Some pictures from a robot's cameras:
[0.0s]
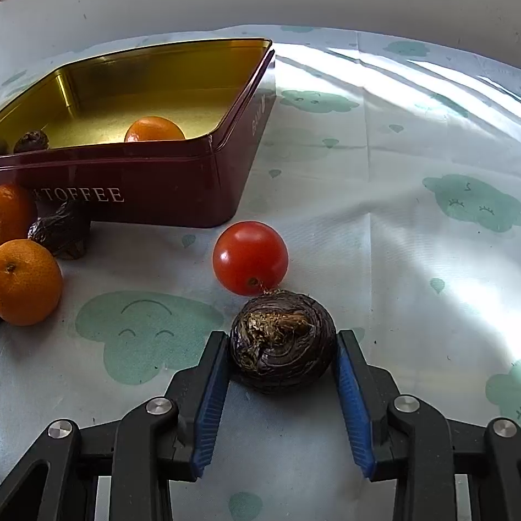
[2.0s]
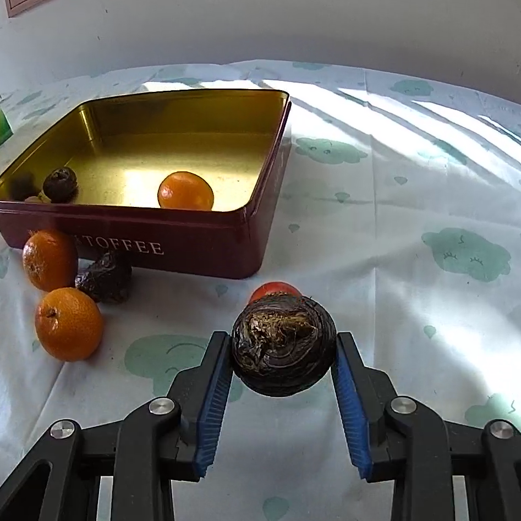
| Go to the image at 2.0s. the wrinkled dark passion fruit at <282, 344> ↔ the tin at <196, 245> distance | 10 centimetres |
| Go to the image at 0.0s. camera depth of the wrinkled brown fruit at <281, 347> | 11 centimetres |
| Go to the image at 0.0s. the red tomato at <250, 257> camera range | 13 centimetres |
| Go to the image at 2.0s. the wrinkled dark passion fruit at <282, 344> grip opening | 4 centimetres |
